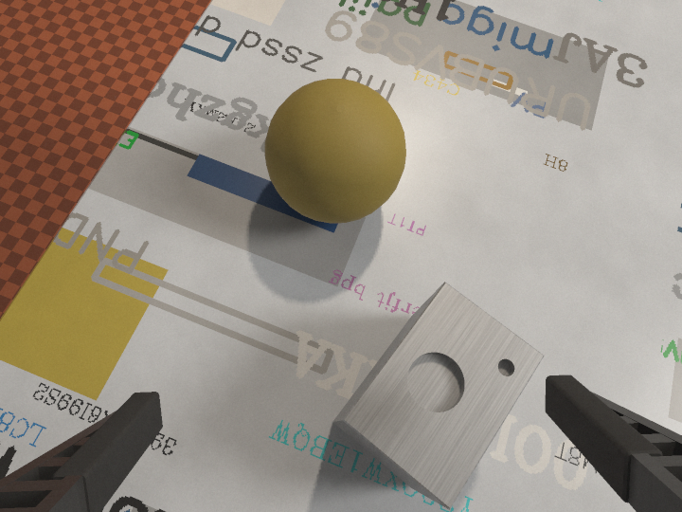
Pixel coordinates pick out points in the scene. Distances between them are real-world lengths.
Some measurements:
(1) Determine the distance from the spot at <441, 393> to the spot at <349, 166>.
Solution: about 9.5 centimetres
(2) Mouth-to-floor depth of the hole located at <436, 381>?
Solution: about 0.4 centimetres
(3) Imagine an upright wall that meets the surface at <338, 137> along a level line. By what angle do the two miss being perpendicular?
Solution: about 23°
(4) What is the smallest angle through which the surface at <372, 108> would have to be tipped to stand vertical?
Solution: about 66°
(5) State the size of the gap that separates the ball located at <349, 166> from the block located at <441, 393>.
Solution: about 4.8 centimetres
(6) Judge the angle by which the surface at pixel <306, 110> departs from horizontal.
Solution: about 23°
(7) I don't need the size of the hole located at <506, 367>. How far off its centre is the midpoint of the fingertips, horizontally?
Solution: about 6.0 centimetres
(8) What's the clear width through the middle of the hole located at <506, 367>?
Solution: about 0.6 centimetres
